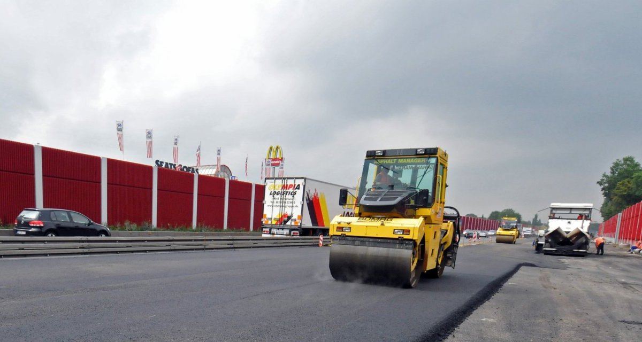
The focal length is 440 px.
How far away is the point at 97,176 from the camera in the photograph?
2406 centimetres

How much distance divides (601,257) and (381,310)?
24444 millimetres

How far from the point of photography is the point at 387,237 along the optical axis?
846cm

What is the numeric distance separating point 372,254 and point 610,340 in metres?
4.00

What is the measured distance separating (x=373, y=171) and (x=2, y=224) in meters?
18.0

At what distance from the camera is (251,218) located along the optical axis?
36375mm

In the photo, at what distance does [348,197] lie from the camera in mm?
10391

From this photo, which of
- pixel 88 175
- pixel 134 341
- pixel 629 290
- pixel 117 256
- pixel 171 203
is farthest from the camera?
pixel 171 203

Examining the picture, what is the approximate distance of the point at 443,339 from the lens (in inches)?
207

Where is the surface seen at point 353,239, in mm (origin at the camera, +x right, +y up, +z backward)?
(645, -1359, -8836)

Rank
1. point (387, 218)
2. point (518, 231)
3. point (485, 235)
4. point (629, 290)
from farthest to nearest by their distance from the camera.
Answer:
point (485, 235) > point (518, 231) > point (629, 290) > point (387, 218)

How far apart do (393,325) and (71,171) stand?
21.7 metres

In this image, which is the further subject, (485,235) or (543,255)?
(485,235)

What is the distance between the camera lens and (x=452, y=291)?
886cm

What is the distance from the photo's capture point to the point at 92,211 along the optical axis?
23906 millimetres

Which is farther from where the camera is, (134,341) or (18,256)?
(18,256)

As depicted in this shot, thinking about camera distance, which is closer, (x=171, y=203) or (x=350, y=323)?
(x=350, y=323)

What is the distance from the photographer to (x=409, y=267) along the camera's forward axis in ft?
27.0

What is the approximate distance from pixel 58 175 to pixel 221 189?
12.6 meters

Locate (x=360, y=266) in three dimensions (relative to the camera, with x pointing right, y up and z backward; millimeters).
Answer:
(781, -1870, -8688)

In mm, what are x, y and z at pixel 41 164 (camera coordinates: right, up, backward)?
(-13342, 319, -21172)

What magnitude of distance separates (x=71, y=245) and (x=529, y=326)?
1188 centimetres

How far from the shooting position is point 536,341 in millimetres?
5359
